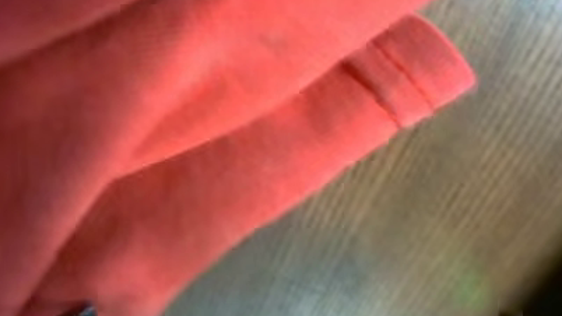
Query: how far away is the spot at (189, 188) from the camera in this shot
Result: The depth is 9.7 cm.
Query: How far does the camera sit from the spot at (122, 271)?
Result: Its depth is about 10.1 cm.
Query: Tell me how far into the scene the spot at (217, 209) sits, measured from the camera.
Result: It's 9.8 cm away.
